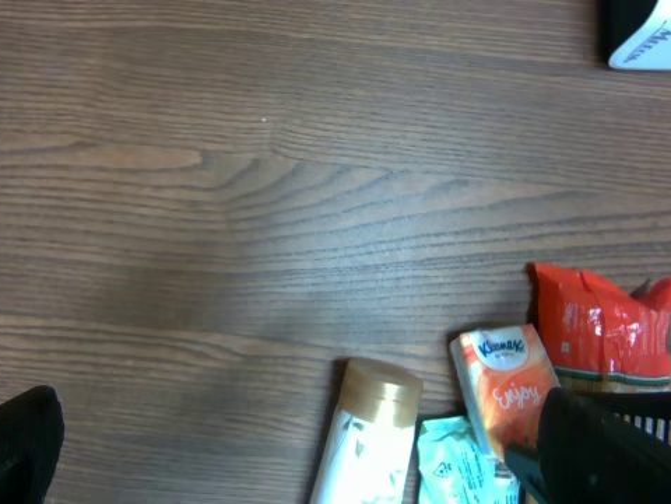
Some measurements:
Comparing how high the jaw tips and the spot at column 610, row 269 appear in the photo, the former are lower.
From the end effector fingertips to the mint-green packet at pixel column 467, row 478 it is 239 mm.
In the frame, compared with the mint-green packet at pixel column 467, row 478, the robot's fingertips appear higher.
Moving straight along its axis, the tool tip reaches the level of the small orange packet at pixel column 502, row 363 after 151 mm.
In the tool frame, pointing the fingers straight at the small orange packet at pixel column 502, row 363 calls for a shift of 130 mm right and 112 mm down.
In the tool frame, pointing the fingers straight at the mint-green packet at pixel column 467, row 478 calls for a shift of 109 mm right and 176 mm down.
